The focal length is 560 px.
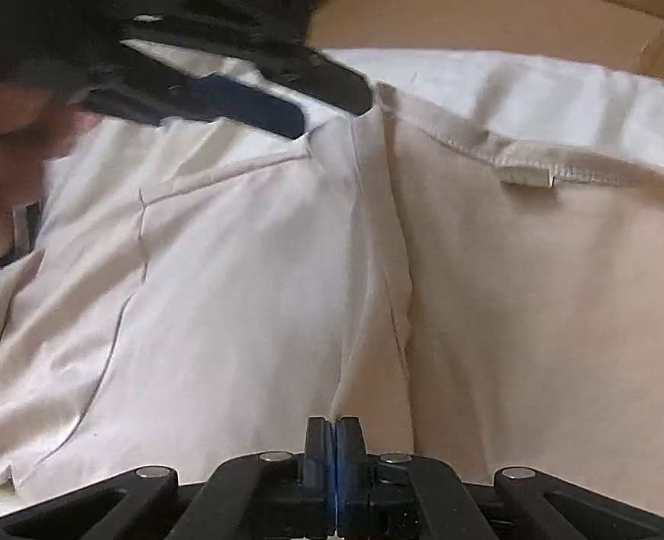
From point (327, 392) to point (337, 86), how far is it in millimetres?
117

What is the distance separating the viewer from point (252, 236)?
28.4cm

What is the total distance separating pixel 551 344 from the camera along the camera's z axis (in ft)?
0.62

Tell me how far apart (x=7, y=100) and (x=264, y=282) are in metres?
0.15

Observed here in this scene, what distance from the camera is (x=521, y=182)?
231 millimetres

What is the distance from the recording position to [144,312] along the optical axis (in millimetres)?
292

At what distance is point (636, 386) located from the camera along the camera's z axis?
0.17 meters

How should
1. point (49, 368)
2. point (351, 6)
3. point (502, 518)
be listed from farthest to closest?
1. point (351, 6)
2. point (49, 368)
3. point (502, 518)

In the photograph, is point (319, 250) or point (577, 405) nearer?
point (577, 405)

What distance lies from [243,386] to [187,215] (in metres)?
0.12

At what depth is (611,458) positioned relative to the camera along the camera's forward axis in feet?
0.53

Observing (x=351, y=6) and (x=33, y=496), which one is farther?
(x=351, y=6)

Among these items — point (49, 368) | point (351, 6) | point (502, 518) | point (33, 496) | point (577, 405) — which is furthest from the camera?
point (351, 6)

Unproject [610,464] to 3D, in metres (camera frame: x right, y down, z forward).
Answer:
(0.090, 0.061, 0.160)

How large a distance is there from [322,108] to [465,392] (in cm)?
18.4

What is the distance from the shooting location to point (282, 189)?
0.966ft

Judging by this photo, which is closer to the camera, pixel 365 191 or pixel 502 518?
pixel 502 518

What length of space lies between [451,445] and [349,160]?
144 mm

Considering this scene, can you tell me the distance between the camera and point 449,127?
246 mm

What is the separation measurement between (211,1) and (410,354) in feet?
0.46

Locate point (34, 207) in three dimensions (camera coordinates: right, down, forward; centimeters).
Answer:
(-22.3, -4.9, 38.6)

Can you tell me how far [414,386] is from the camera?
0.20 meters

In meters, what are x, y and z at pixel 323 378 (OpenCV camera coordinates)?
(-0.003, 0.042, 0.220)
